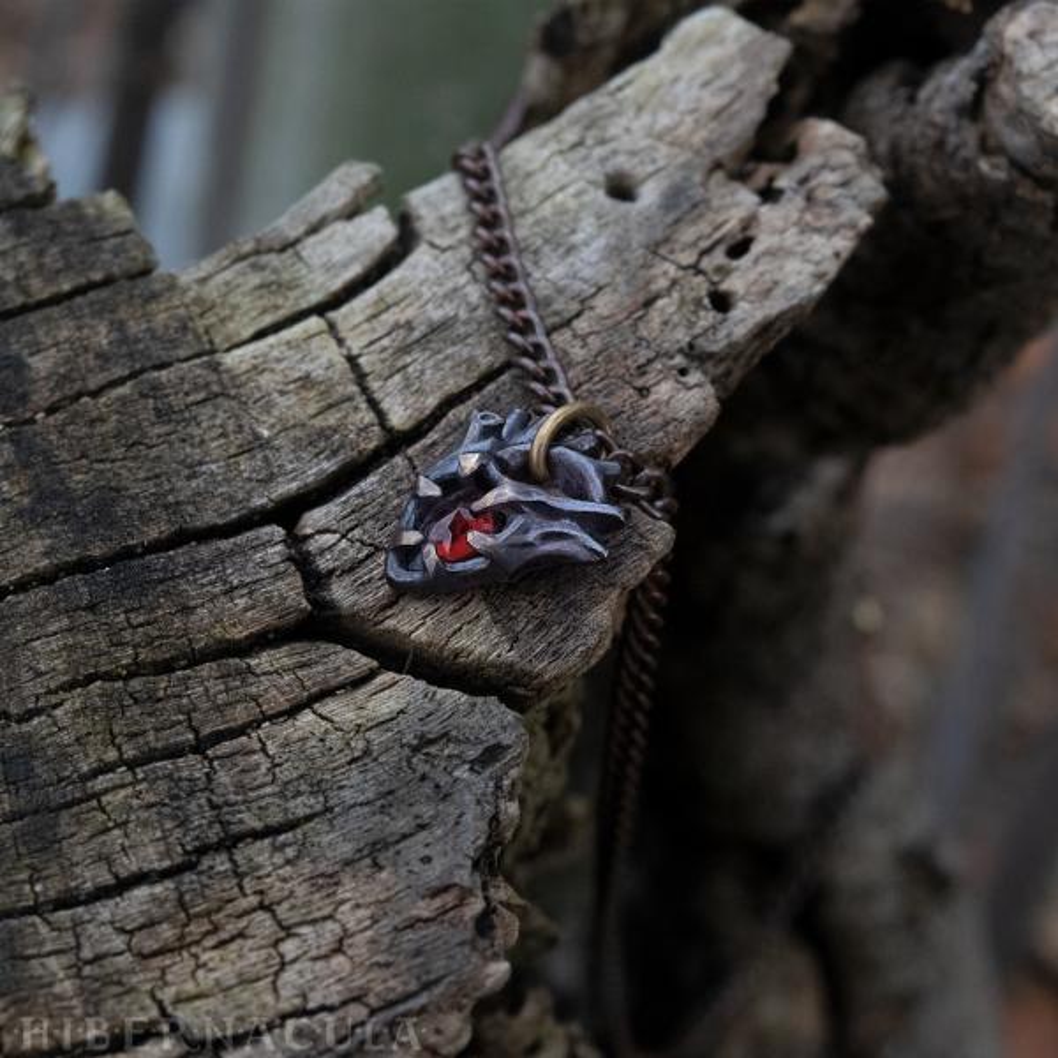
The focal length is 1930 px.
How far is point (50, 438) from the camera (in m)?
0.238
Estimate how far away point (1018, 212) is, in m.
0.269
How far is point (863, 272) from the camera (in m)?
0.301
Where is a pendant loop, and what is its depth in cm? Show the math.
Location: (556, 431)
Edges: (529, 462), (595, 404)
Span in the image = √((595 − 529)² + (462 − 404)²) = 88 px
Physical span ≈ 1.1 cm
Depth = focal length × physical span ÷ span in the image = 1930 × 1.1 ÷ 88 = 24.1 cm
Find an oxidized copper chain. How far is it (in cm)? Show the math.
Location: (639, 602)
Edges: (484, 143), (625, 1046)
Span in the image = √((625 − 484)² + (1046 − 143)²) = 914 px
Physical span ≈ 12.4 cm
Depth = focal length × physical span ÷ span in the image = 1930 × 12.4 ÷ 914 = 26.2 cm
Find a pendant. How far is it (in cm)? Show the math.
Location: (506, 506)
Edges: (387, 561), (612, 461)
Span in the image = √((612 − 387)² + (561 − 461)²) = 246 px
Physical span ≈ 3.0 cm
Depth = focal length × physical span ÷ span in the image = 1930 × 3.0 ÷ 246 = 23.5 cm
